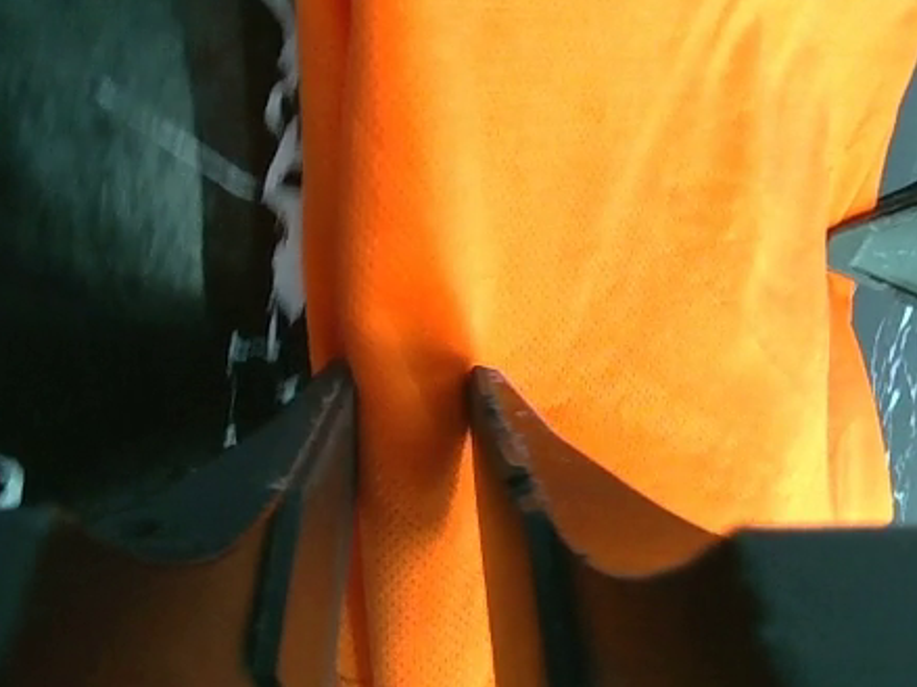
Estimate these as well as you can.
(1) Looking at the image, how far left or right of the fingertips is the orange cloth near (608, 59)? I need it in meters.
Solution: right: 0.040 m
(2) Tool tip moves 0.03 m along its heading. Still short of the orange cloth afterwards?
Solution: yes
